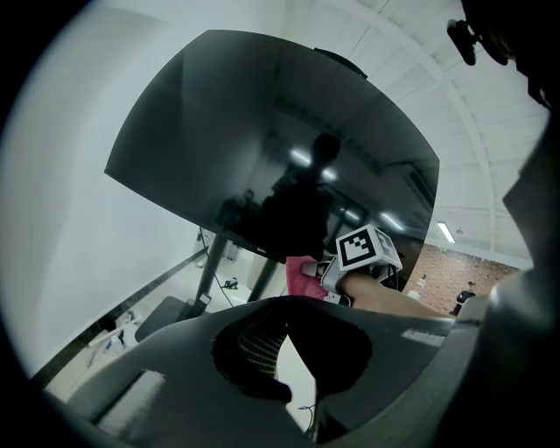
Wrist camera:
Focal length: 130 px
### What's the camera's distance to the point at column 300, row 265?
314 mm

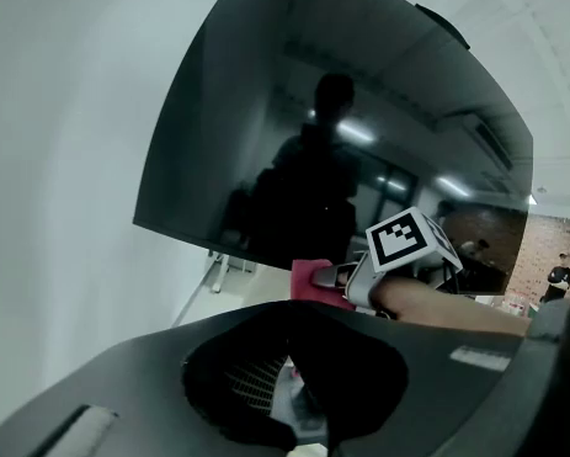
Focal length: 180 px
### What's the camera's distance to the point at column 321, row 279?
279 mm

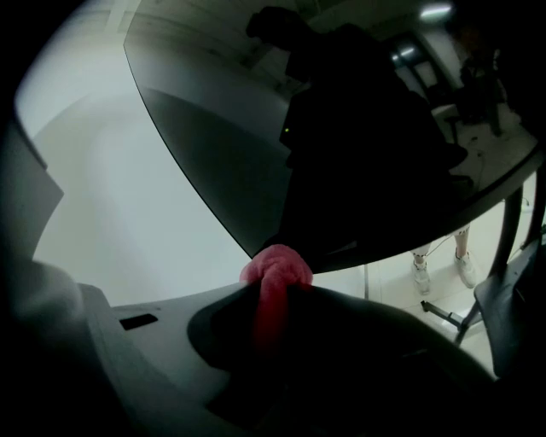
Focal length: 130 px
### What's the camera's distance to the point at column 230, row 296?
73 mm

